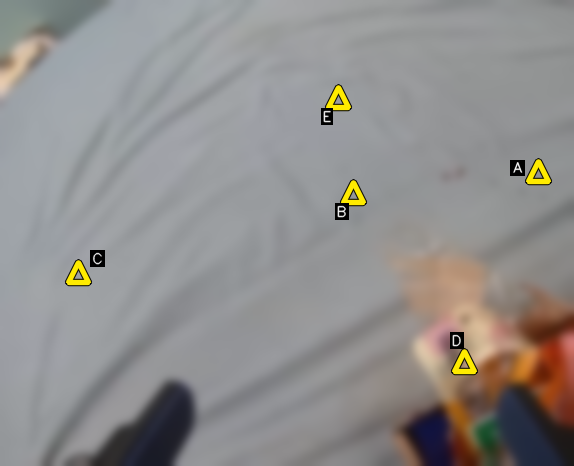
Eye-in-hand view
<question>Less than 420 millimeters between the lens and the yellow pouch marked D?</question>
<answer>Yep</answer>
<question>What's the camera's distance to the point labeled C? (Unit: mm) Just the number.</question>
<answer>410</answer>
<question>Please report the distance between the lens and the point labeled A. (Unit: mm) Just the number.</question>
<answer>309</answer>
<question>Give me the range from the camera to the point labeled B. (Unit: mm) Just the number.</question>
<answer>351</answer>
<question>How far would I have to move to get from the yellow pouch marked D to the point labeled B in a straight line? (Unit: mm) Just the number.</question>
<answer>205</answer>
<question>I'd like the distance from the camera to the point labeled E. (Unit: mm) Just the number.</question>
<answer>407</answer>
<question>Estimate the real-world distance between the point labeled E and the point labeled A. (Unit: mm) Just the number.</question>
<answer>229</answer>
